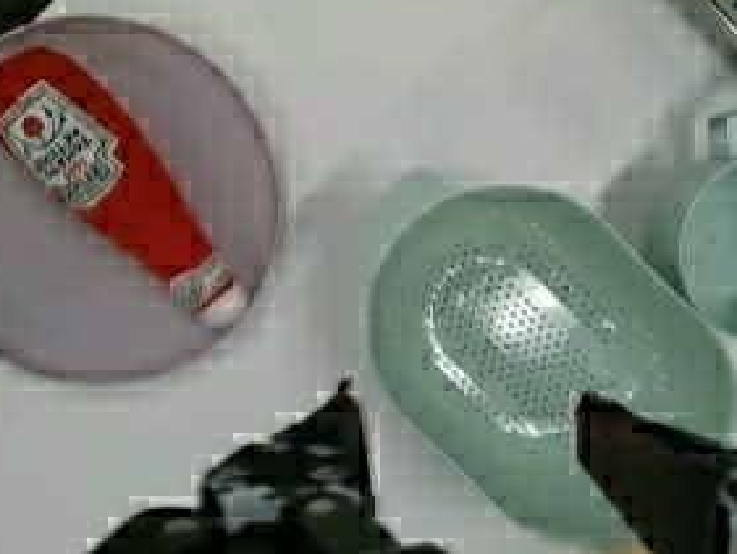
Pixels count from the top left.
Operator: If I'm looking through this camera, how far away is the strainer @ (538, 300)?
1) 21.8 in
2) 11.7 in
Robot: 1)
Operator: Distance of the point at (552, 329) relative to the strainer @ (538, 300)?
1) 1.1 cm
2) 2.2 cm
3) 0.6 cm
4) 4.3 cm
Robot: 2)
